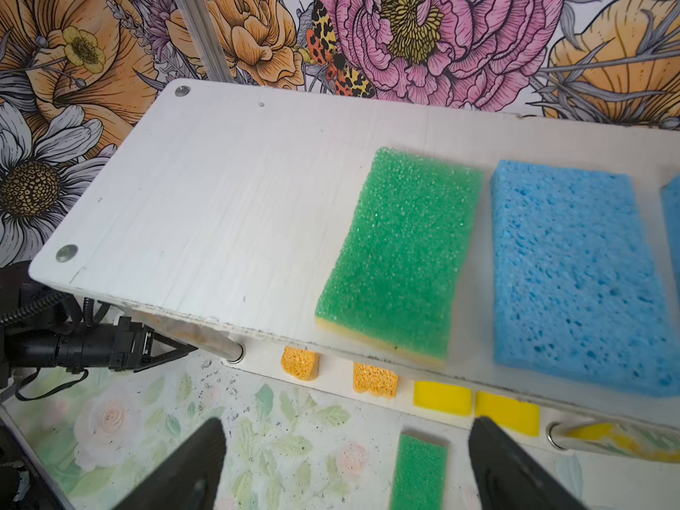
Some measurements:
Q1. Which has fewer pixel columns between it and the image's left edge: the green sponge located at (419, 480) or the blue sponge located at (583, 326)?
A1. the green sponge

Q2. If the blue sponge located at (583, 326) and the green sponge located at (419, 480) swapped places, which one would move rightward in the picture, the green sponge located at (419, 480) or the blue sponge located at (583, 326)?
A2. the green sponge

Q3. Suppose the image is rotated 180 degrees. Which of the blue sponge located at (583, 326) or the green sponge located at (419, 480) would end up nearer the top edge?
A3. the green sponge

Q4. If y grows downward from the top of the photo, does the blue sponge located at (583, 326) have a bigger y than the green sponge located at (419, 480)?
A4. no

